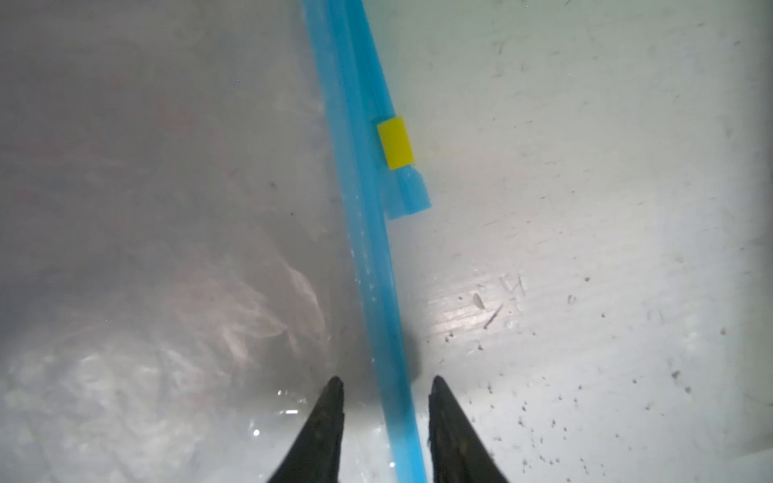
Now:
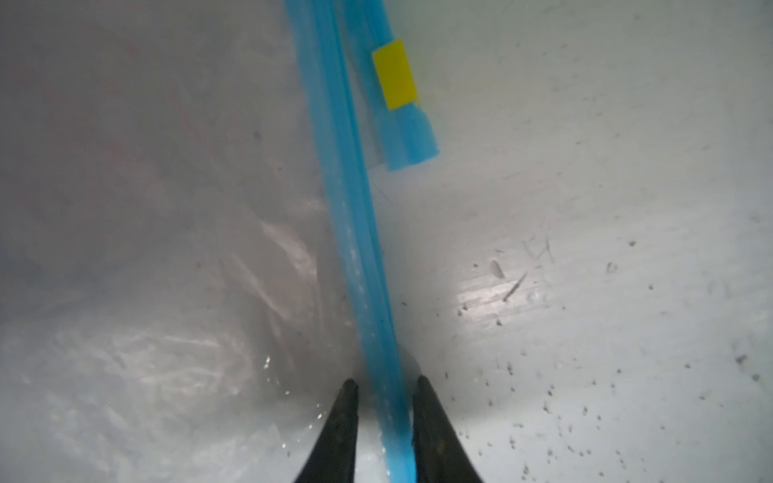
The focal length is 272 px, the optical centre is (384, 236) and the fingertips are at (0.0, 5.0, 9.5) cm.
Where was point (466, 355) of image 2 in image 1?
[452, 376]
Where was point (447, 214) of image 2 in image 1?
[436, 255]
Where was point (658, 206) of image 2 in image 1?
[606, 249]
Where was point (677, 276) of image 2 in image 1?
[623, 306]
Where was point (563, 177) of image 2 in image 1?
[531, 225]
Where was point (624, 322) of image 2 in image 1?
[583, 345]
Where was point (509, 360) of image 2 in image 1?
[489, 380]
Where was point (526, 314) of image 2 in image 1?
[503, 339]
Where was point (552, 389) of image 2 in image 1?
[525, 405]
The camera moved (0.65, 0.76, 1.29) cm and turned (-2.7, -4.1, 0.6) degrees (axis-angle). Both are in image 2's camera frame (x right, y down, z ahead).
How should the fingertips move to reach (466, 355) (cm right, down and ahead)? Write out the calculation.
Match in image 1: (452, 376)
Lens distortion: small
Corrected for the turn = (452, 376) rotated by (2.7, 4.1, -0.6) degrees = (473, 362)
Disparity in x = 473 - 466 = 7 px, too small to triangulate
Estimated depth ~ 9.4 cm
Right of the camera ~ 2.8 cm
Down from the camera ~ 3.9 cm
Offset = (right, down, depth) - fingertips = (2.8, 3.9, 9.4) - (0.0, 5.0, 9.5) = (2.8, -1.1, -0.1) cm
Is that point where the fingertips would close? maybe
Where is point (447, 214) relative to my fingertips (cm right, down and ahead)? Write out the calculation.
Match in image 1: (436, 255)
Lens distortion: small, but non-square pixels can throw off triangulation
Estimated depth ~ 8.4 cm
Right of the camera = (x - centre x) * depth / focal length = (447 - 384) * 8.4 / 272 = 1.9 cm
Down from the camera = (y - centre y) * depth / focal length = (214 - 236) * 8.4 / 272 = -0.7 cm
Offset = (right, down, depth) - fingertips = (1.9, -0.7, 8.4) - (0.0, 5.0, 9.5) = (1.9, -5.7, -1.1) cm
Is that point where the fingertips would close? no
